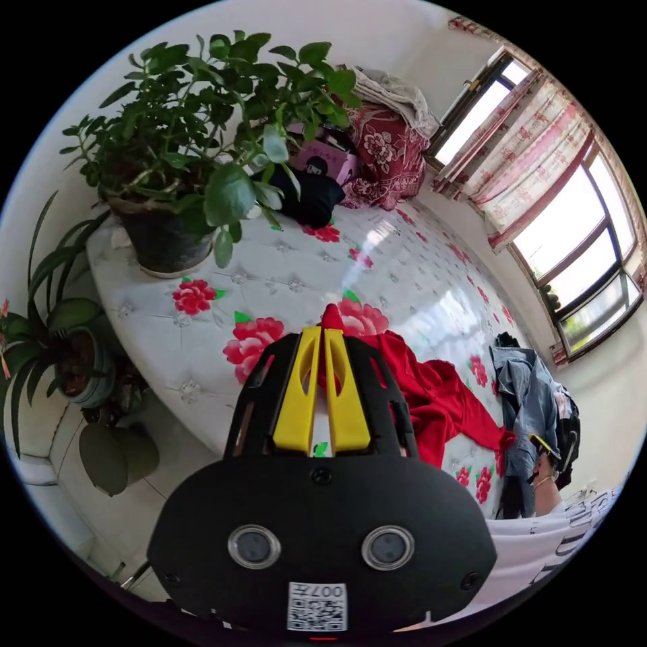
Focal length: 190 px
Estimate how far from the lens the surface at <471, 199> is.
46.0 in

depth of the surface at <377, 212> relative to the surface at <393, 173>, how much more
8.0 in

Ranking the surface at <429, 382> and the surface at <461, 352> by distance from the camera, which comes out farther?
The surface at <461, 352>

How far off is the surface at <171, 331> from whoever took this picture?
9.8 in

